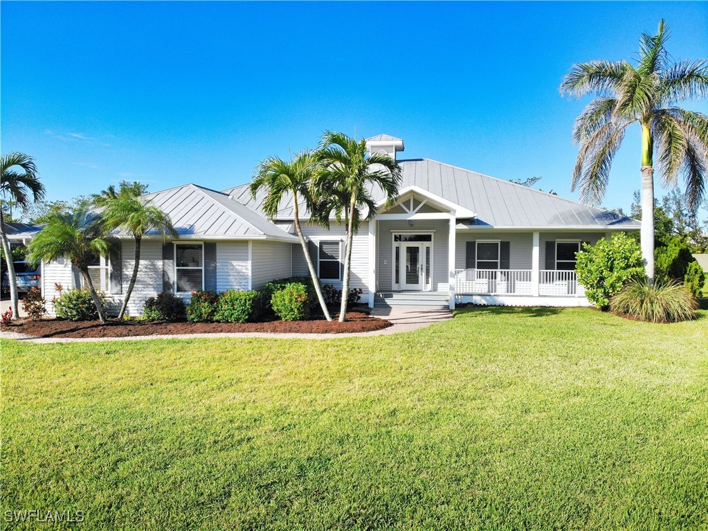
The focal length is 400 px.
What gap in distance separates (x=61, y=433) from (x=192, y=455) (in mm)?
1868

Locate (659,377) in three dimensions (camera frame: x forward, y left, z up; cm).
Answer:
(673, -518, -190)

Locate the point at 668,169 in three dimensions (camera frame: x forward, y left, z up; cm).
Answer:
(1376, -1088, 333)

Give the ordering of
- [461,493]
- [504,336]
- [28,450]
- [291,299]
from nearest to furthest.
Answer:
1. [461,493]
2. [28,450]
3. [504,336]
4. [291,299]

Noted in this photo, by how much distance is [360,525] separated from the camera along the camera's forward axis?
125 inches

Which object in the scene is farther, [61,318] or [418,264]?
[418,264]

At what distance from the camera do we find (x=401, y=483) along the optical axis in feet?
12.1

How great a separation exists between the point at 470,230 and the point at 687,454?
12.4 metres

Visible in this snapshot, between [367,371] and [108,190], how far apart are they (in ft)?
68.8

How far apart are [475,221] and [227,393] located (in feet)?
41.1

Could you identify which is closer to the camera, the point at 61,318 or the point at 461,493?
the point at 461,493

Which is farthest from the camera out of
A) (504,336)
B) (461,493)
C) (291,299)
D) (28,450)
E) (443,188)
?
(443,188)

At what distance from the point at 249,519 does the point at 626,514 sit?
3.10 m

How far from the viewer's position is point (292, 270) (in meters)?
17.0

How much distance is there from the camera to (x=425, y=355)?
818 centimetres

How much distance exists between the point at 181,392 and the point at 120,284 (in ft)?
28.9

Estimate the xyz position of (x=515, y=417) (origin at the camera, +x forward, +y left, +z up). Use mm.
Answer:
(5080, -2061, -1936)

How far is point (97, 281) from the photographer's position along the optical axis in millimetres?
13305

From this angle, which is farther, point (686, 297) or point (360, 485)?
point (686, 297)

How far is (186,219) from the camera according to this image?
13224 millimetres

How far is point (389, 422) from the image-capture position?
4.96 m

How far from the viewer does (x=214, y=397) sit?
5877 mm

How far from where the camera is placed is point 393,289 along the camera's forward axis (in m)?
17.3
